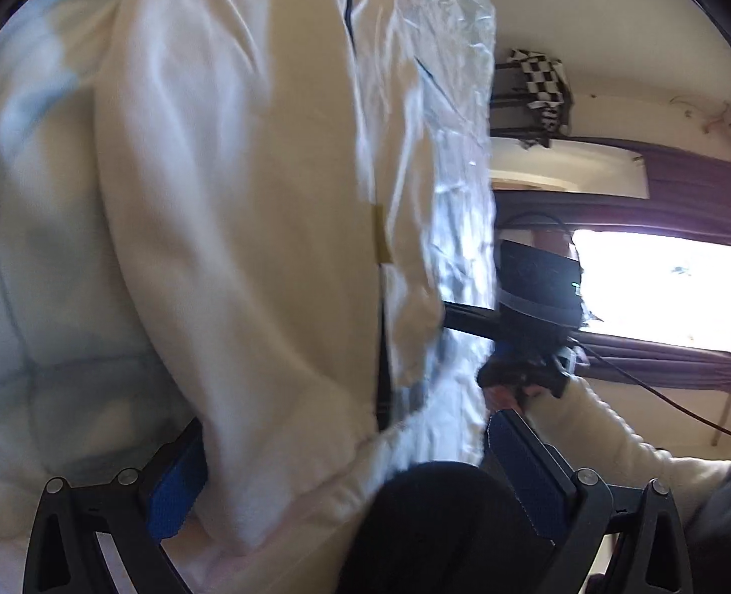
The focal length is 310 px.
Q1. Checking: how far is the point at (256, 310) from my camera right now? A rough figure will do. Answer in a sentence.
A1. The distance from the camera to the point at (256, 310) comes out to 11 centimetres.

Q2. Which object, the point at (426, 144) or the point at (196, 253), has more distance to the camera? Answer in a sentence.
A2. Of the point at (426, 144) and the point at (196, 253), the one sitting further away is the point at (426, 144).

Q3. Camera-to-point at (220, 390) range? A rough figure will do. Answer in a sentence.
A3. The point at (220, 390) is at a depth of 9 centimetres.

